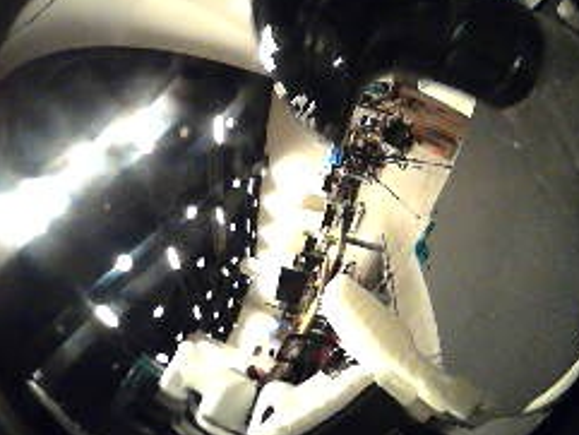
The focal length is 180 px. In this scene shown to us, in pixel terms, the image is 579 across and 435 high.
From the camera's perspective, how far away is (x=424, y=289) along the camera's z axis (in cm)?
124.9

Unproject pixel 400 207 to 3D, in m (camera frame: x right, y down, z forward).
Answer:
(1.417, -0.090, 2.116)

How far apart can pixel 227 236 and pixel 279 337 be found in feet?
12.461

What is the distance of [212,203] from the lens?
14.668ft

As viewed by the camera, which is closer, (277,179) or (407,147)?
(407,147)

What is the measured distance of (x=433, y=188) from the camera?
1.423 m

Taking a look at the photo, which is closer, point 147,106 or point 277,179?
point 147,106

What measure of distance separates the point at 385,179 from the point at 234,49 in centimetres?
315.0

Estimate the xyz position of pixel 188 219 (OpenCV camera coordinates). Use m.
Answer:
(-2.286, 0.106, 3.890)

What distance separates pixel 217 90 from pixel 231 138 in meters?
1.263

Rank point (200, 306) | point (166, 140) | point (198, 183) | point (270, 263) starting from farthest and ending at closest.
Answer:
point (270, 263)
point (200, 306)
point (198, 183)
point (166, 140)

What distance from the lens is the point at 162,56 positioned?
176.1cm

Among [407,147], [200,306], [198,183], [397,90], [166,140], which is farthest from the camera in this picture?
[200,306]

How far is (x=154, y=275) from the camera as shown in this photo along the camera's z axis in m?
3.332

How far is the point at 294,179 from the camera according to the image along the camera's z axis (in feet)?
18.379

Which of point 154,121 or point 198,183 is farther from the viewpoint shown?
point 198,183

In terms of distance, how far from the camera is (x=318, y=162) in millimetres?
5098

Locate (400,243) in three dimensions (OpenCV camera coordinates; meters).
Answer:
(1.263, 0.339, 1.905)

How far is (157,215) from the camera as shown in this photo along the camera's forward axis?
3.040m

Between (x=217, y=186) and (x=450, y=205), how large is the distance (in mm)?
4708

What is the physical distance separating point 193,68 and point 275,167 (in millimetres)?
3737

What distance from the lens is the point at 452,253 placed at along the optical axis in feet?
0.857

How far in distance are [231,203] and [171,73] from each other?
366.6 centimetres
